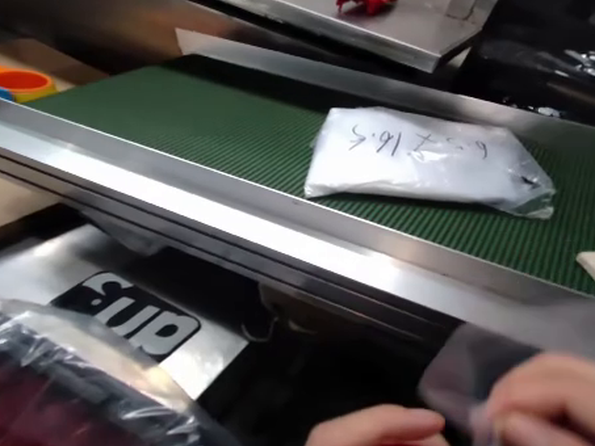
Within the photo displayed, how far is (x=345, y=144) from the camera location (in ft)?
1.364

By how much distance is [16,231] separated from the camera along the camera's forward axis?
0.623m

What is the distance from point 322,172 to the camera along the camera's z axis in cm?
39.4

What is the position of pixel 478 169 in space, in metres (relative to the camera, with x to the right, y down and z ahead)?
(0.179, -0.070, 0.387)

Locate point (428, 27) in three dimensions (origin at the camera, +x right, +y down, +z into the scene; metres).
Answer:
(0.151, -0.308, 0.448)

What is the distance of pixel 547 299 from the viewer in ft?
0.937

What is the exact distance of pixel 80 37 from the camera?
0.880m

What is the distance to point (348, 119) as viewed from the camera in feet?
1.504

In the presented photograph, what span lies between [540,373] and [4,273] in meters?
0.627

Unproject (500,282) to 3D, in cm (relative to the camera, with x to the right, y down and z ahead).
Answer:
(15.1, 6.0, 29.7)

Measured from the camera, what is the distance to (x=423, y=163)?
38.7 cm

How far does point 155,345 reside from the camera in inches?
20.85

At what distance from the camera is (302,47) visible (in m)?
0.600
